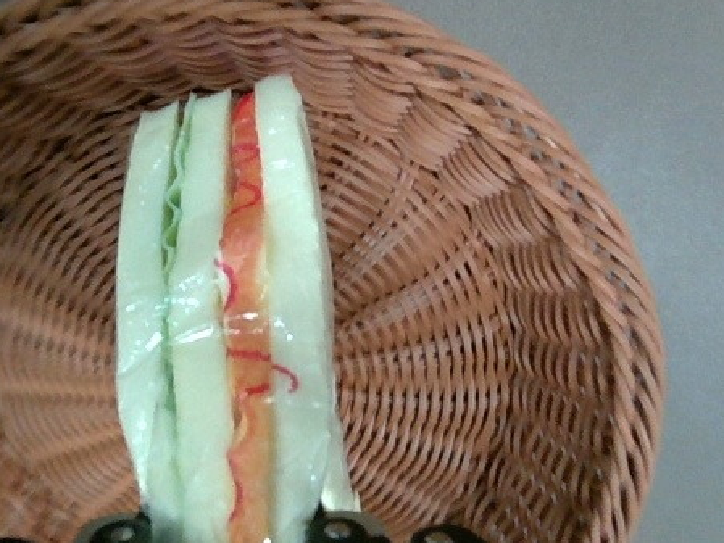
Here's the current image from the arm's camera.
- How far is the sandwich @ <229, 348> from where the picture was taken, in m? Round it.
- 0.13 metres
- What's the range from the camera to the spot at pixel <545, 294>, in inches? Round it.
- 9 inches
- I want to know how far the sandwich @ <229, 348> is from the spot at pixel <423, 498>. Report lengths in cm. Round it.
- 17 centimetres
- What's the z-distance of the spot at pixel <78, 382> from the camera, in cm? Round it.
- 25 centimetres
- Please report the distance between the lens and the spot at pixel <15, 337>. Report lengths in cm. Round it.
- 25 centimetres
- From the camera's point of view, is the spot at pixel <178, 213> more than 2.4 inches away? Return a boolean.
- true
